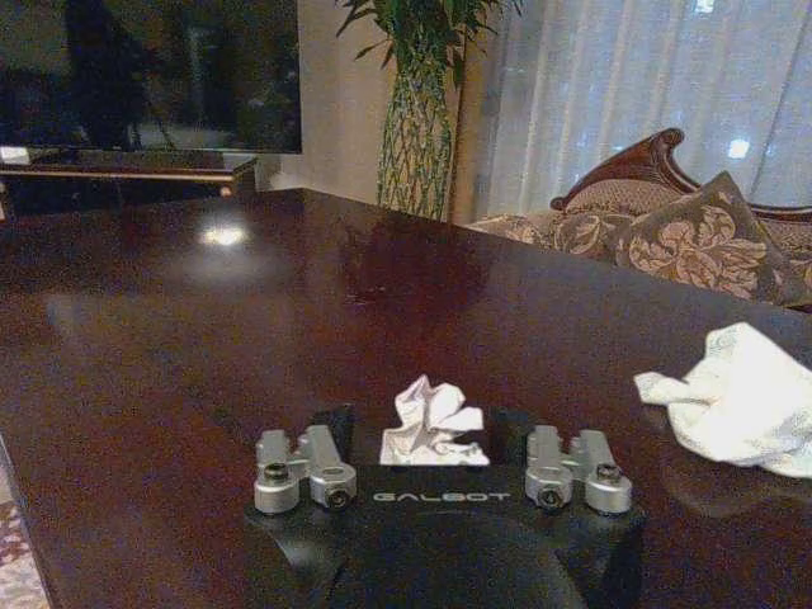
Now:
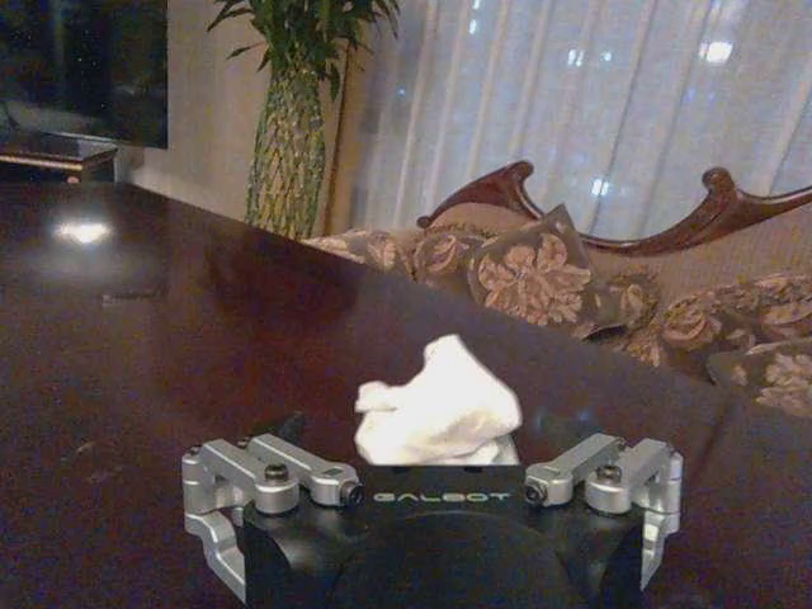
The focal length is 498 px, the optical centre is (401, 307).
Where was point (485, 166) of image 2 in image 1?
[619, 140]
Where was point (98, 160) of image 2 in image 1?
[242, 170]
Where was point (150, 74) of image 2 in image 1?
[280, 86]
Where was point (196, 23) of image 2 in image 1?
[320, 31]
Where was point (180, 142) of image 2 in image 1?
[312, 146]
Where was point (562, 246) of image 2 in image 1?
[729, 218]
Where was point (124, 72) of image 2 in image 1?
[263, 86]
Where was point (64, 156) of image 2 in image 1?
[214, 169]
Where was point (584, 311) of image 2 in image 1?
[759, 289]
